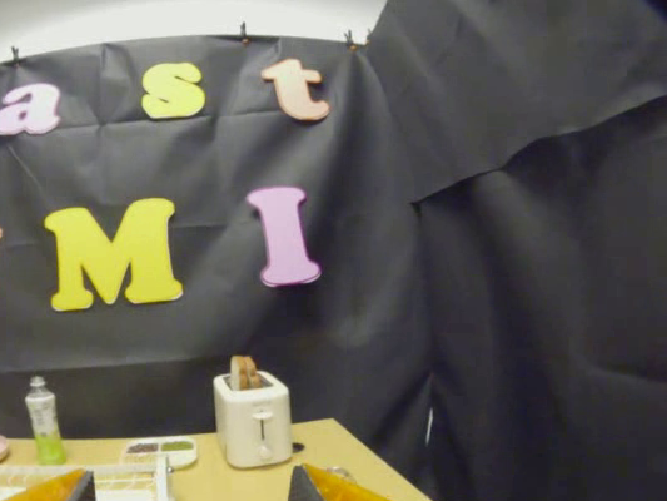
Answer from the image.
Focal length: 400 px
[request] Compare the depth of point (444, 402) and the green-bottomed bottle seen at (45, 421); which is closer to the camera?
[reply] The green-bottomed bottle seen at (45, 421), I think.
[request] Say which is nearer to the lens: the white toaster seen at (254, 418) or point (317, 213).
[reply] I'd say the white toaster seen at (254, 418).
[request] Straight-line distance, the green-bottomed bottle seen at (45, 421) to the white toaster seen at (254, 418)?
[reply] About 427 mm, straight-line.
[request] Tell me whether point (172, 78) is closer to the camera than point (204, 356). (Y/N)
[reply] N
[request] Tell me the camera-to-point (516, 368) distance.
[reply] Roughly 785 mm.
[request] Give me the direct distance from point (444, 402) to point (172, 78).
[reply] Somewhere around 1370 mm.
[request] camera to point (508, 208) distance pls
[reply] Point (508, 208) sits about 813 mm away.
